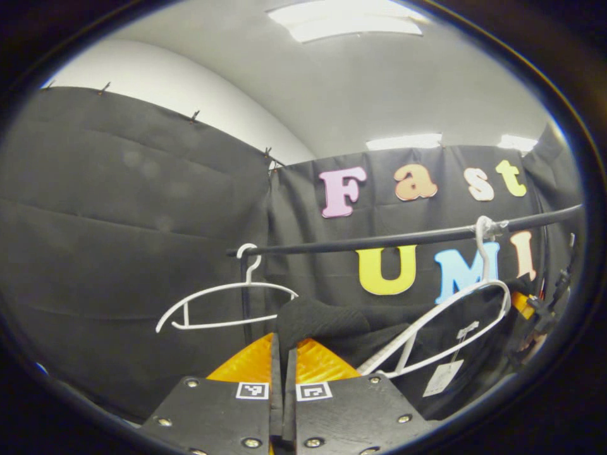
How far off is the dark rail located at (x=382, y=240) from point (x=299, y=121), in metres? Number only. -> 2.509
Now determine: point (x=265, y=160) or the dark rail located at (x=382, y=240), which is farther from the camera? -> point (x=265, y=160)
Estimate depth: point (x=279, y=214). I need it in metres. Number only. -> 1.219
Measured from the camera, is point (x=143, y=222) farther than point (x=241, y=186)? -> no
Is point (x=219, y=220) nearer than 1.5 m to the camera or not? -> yes
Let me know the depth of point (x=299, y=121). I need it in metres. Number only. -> 2.247
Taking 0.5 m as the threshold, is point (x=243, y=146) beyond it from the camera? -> yes
